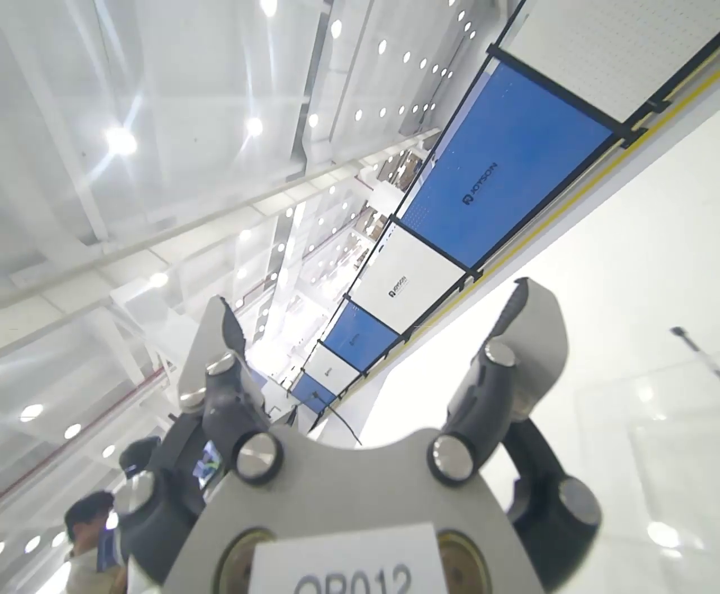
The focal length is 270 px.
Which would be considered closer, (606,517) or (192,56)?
(606,517)

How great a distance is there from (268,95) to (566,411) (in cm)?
738.5

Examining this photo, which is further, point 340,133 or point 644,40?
point 340,133

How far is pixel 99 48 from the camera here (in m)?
3.437

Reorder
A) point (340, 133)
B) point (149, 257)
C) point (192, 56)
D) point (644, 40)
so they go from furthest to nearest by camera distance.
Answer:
point (340, 133)
point (149, 257)
point (192, 56)
point (644, 40)

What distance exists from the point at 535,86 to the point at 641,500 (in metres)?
2.405

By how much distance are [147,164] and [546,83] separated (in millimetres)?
6114

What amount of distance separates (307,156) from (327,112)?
1.286 meters

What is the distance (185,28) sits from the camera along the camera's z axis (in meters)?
4.022

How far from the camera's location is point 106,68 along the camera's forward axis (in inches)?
141.43

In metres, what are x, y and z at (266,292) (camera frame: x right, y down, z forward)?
(-3.203, 0.327, 8.309)

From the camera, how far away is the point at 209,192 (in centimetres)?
591.2

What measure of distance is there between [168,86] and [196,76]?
21.22 inches

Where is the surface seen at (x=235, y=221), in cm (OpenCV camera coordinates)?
(-315.5, -150.3, 620.4)

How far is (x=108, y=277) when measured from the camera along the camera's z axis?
4.719m

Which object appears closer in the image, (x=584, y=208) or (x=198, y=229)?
(x=584, y=208)

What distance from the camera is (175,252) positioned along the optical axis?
5356 mm

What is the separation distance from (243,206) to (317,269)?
122.30 inches

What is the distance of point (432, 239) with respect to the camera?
2531 mm

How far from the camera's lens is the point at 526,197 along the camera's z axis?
2093 mm

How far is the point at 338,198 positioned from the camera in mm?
8889

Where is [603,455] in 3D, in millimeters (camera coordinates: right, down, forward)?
(182, 133, 193)

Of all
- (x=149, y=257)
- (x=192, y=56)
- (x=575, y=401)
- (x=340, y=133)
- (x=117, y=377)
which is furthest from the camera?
(x=340, y=133)
